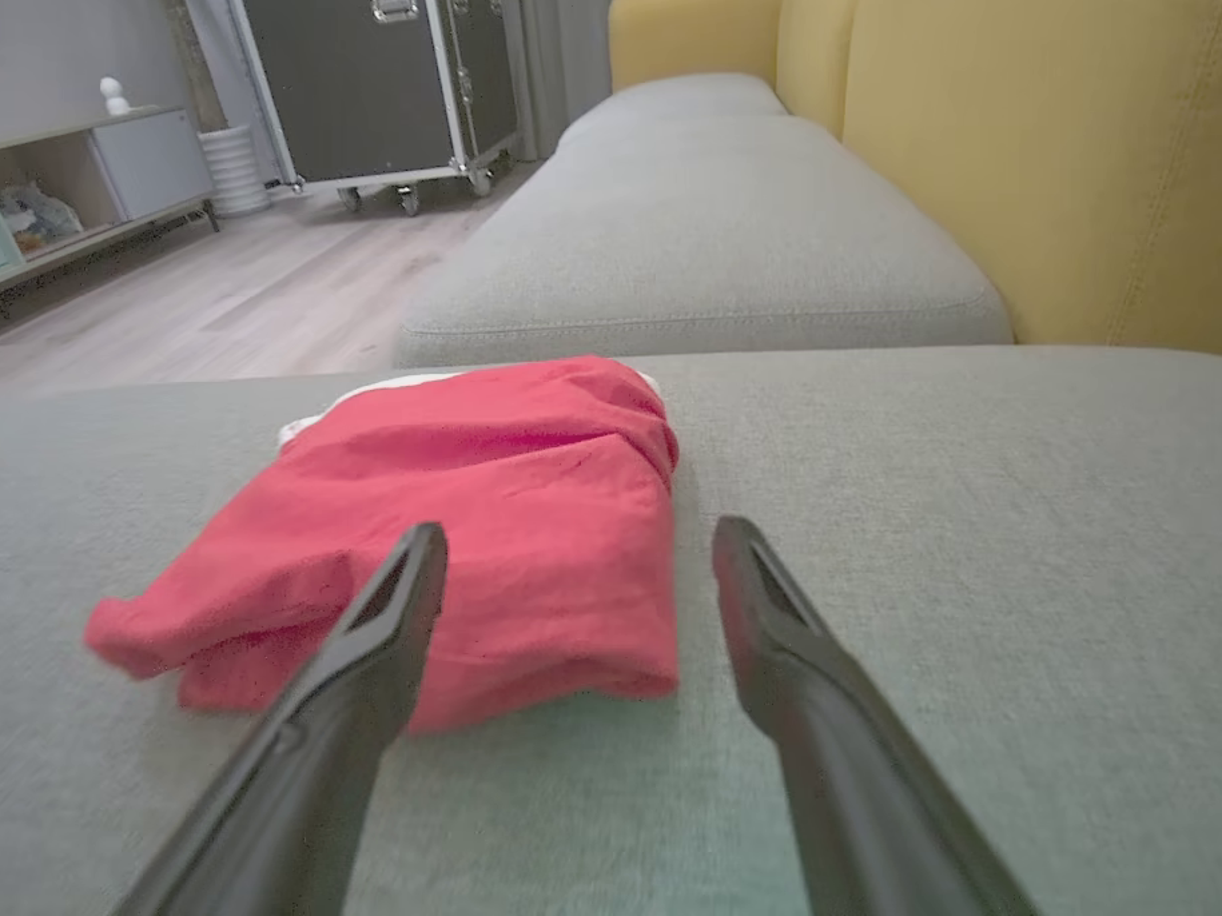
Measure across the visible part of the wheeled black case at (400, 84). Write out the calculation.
True span ~ 106.9 cm
Edge pixels: (257, 84), (512, 84)
Span in pixels = 512 - 257 = 255 px
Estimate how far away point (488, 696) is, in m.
0.17
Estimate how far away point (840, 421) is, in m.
0.31
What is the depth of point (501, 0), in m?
2.96
